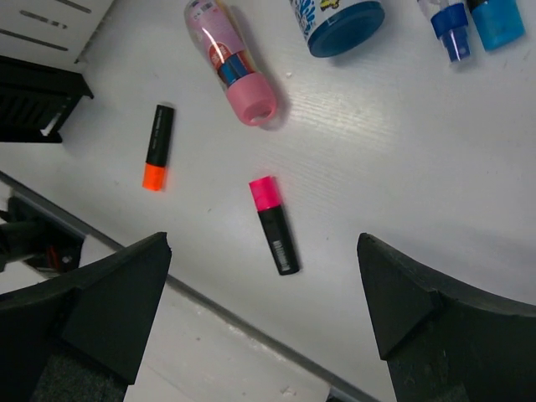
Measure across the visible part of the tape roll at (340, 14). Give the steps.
Actual span ≈ 6.5 cm
Edge pixels: (301, 28), (377, 28)
Span in pixels = 377 - 301 = 76 px
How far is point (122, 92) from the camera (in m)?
0.43
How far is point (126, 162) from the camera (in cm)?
44.4
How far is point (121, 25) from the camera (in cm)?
41.8
